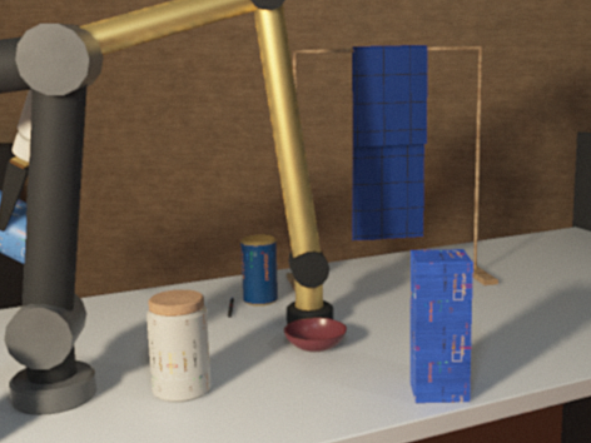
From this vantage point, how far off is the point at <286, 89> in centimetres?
124.9cm
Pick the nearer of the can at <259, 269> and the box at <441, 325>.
the box
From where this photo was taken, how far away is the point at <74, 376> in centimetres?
109.8cm
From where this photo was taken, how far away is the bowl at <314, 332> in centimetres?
129.7cm
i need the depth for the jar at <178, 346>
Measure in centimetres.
106.1cm
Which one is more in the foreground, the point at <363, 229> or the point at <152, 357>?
the point at <152, 357>
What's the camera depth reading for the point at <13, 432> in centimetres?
101.9cm
